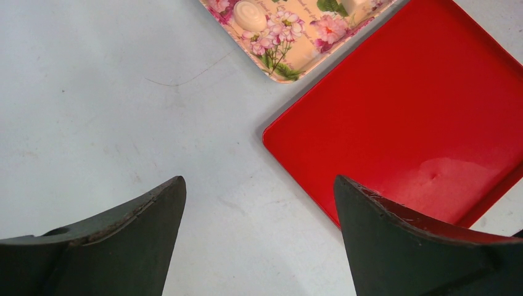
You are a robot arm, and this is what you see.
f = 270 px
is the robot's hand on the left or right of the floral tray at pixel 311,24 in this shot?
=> left
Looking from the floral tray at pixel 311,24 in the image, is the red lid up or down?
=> down
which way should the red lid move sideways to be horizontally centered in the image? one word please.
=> left
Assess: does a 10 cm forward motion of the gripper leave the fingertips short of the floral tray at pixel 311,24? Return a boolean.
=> true
